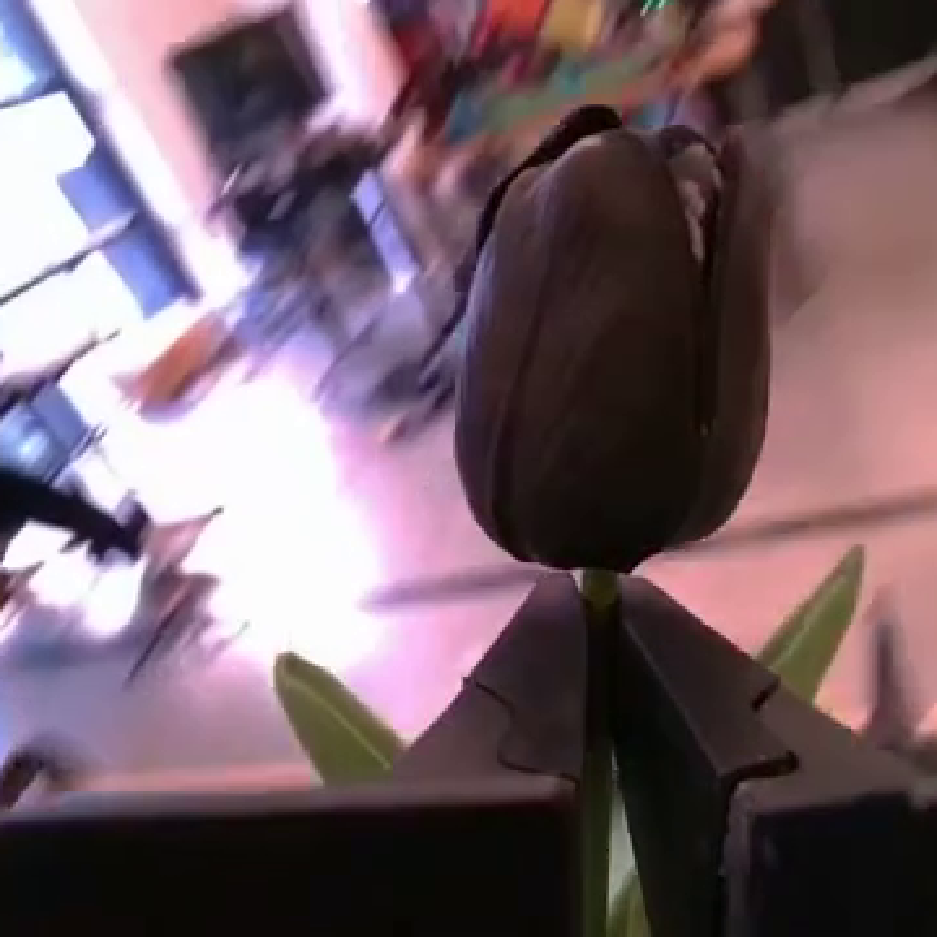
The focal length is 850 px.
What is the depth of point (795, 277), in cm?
311.0
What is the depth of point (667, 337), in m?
0.085
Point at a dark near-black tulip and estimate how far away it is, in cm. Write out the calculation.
Position in the image: (612, 386)
Edges: (600, 566), (632, 132)
Size in pixels = √((632 - 600)² + (566 - 132)²) = 435 px
True size ≈ 4.5 cm
Depth = focal length × true size / size in pixels = 850 × 4.5 / 435 = 8.8 cm
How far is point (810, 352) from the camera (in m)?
2.643
